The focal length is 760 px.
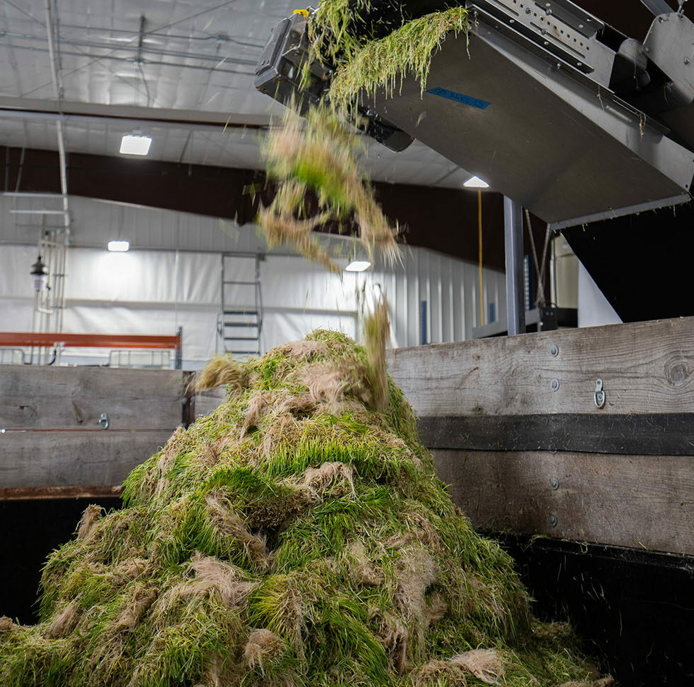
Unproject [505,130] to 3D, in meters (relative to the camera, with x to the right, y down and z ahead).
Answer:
(0.52, -0.70, 2.52)

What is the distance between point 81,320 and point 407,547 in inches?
564

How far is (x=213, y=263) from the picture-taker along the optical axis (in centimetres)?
1569

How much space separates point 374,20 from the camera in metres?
2.35

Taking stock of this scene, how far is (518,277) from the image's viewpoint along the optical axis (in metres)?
3.20

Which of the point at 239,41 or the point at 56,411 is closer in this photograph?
the point at 56,411

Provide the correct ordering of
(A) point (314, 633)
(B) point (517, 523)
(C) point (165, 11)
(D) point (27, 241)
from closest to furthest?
(A) point (314, 633), (B) point (517, 523), (C) point (165, 11), (D) point (27, 241)

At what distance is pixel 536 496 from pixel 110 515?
1.28 m

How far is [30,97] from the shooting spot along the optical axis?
12303 millimetres

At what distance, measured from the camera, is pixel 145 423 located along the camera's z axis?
3.16 m

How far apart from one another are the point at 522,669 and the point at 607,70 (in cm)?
179

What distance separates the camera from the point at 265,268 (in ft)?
52.7

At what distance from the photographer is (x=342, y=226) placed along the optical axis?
256cm

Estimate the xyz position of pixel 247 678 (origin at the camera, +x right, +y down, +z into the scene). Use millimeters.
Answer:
(-200, 675, 1526)

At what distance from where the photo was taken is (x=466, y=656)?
1.74m

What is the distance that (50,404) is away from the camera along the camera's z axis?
120 inches

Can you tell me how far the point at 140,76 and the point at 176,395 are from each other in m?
9.80

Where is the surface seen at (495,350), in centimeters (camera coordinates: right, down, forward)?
(47, 2, 243)

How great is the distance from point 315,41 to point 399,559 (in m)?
1.65

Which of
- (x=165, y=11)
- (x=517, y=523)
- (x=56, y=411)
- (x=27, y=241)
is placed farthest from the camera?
(x=27, y=241)

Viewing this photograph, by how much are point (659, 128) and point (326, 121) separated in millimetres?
1099

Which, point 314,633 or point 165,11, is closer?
point 314,633

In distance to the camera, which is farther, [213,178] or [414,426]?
[213,178]
